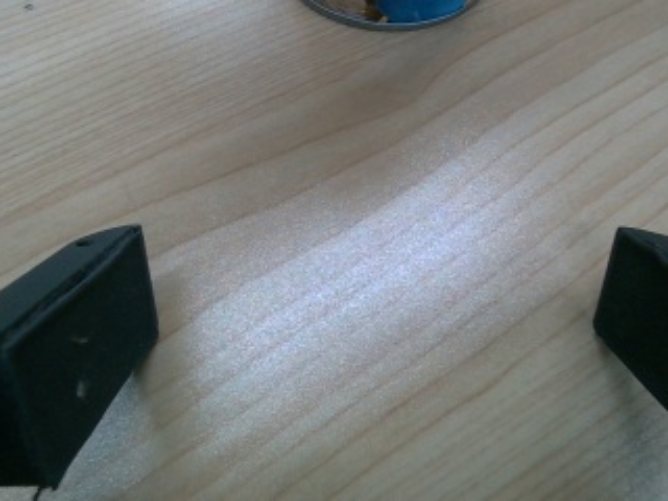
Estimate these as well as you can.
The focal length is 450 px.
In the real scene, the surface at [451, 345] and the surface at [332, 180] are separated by 0.047 m, point to point.
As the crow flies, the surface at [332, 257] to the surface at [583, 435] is 0.062 m.
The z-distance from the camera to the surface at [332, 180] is 0.110 m.
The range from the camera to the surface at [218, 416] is 0.090 m.
